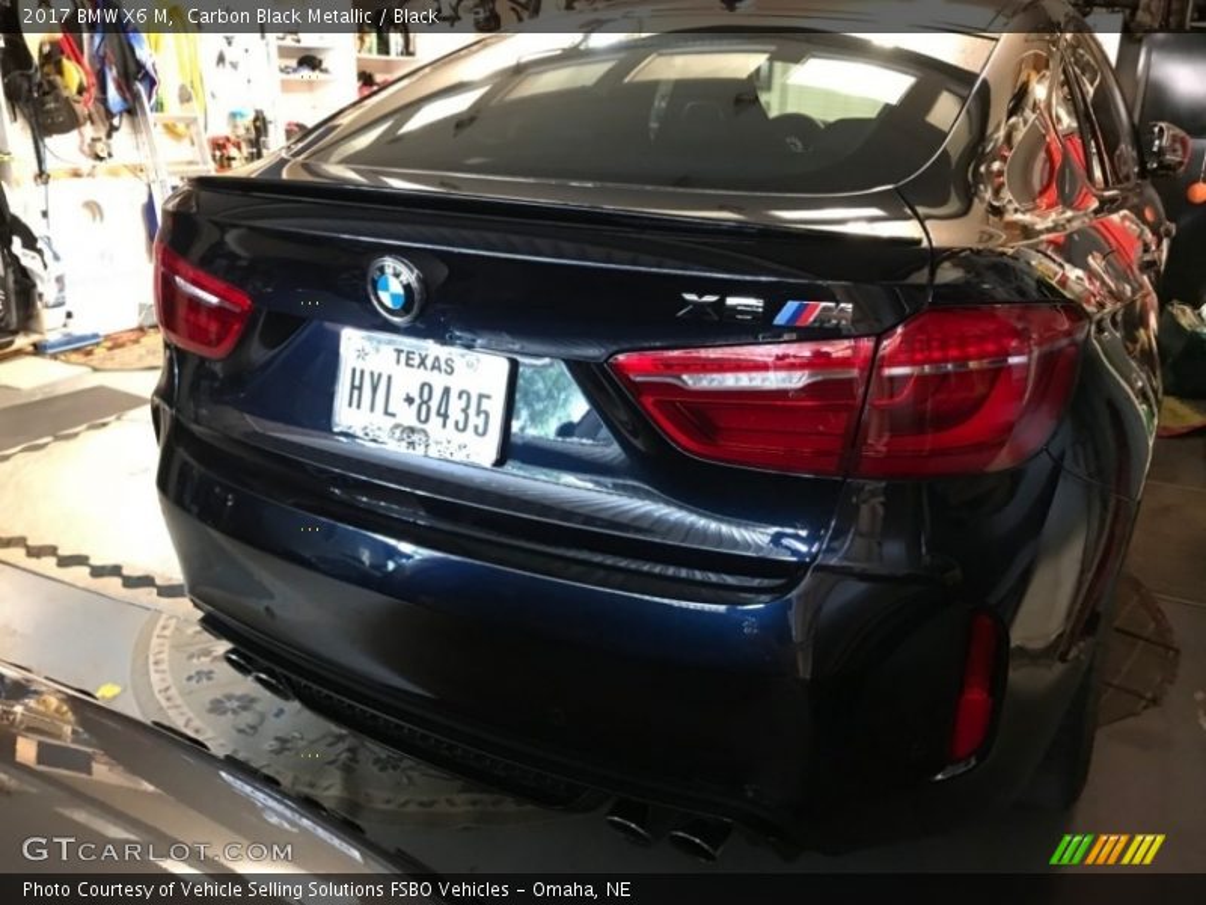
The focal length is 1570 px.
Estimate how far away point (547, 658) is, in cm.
230.3
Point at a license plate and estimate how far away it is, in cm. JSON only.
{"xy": [421, 397], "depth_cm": 234.9}
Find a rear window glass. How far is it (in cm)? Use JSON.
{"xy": [674, 110], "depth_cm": 288.3}
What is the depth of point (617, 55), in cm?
307.2
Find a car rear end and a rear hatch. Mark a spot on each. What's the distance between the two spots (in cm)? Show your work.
Car rear end: pixel (623, 430), depth: about 222.5 cm
Rear hatch: pixel (578, 299), depth: about 221.0 cm
Difference across the image: about 19.5 cm
Depth difference = 222.5 - 221.0 = 1.5 cm
Total distance = sqrt(difference across the image^2 + depth difference^2) = sqrt(19.5^2 + 1.5^2) = 19.6 cm
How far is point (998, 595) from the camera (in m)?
2.22
